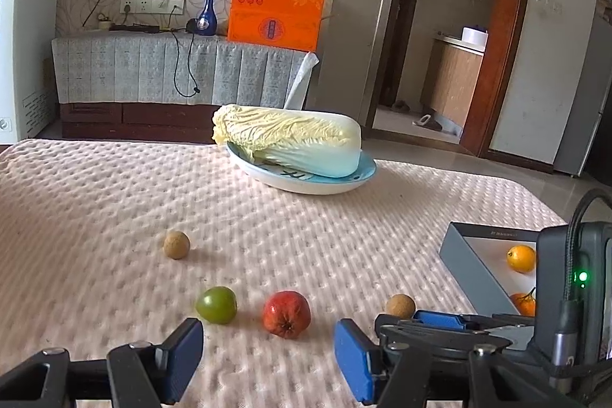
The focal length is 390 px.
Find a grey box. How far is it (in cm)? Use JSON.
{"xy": [461, 260], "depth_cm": 35.1}
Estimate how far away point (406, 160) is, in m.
2.181
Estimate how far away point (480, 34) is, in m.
2.526
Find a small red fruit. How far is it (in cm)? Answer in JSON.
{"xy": [286, 315], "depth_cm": 26.1}
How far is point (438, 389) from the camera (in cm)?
9.1
